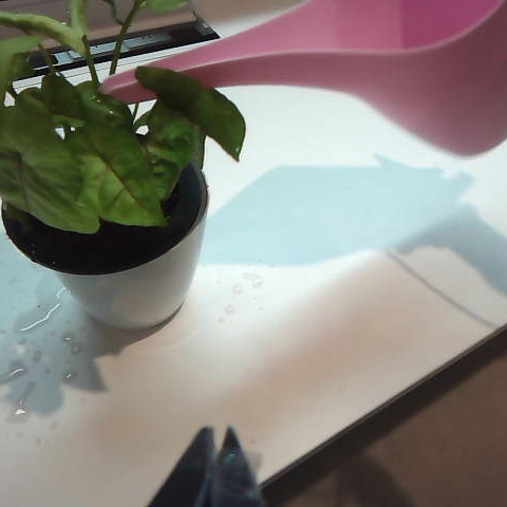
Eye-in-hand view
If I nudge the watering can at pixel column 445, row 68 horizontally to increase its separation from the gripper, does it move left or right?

right

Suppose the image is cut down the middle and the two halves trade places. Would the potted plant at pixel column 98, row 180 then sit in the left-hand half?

no

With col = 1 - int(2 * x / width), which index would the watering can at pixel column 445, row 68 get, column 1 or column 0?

column 0

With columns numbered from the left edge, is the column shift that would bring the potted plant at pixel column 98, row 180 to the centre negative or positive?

positive

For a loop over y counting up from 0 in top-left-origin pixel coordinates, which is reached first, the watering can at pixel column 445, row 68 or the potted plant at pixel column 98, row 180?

the watering can

